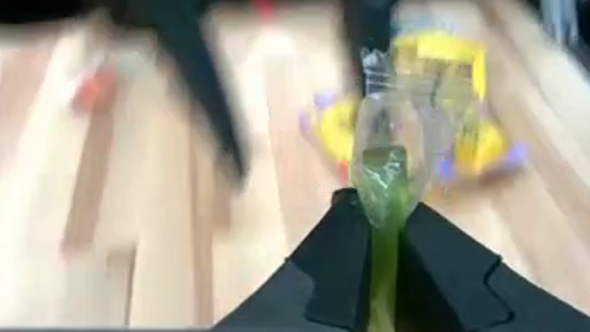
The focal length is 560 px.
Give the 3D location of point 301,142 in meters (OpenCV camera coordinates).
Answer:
(0.005, -0.017, 0.399)

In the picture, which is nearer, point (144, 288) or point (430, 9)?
point (144, 288)

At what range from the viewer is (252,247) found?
335 mm

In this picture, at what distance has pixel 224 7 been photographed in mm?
541

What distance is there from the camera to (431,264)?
2.95 inches

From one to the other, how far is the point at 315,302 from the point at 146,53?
1.479ft

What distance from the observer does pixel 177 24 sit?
0.449ft

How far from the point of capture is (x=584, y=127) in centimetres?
40.6

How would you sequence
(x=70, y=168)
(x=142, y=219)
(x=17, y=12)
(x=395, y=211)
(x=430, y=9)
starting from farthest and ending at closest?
(x=430, y=9), (x=70, y=168), (x=142, y=219), (x=17, y=12), (x=395, y=211)

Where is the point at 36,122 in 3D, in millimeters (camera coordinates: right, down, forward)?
(-190, -33, 418)

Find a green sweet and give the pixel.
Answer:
[377, 175]

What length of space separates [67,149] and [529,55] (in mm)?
387

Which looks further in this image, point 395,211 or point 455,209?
point 455,209

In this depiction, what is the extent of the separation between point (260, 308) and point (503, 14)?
0.54m

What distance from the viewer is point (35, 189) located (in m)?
0.37

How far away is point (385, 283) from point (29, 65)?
18.04 inches

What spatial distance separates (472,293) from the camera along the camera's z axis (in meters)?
0.07

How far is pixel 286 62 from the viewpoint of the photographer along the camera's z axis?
0.47m
